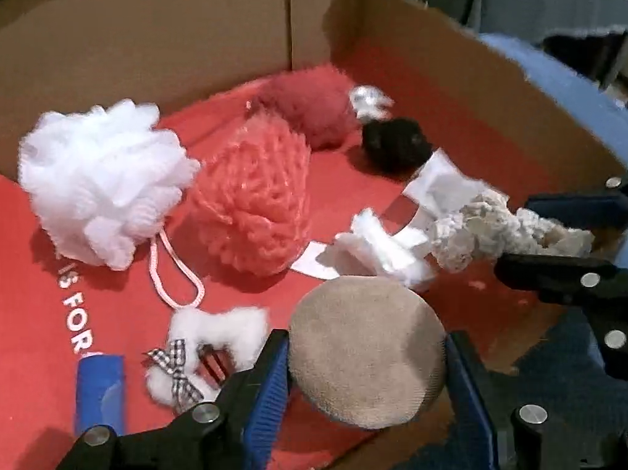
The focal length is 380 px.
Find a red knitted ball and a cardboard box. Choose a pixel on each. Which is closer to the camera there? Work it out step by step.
Red knitted ball: pixel (251, 193), depth: about 15.2 cm
Cardboard box: pixel (223, 4), depth: about 20.8 cm
Depths: 15.2 < 20.8
Closer: red knitted ball
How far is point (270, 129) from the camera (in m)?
0.175
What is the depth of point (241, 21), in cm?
22.6
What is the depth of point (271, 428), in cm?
8.8
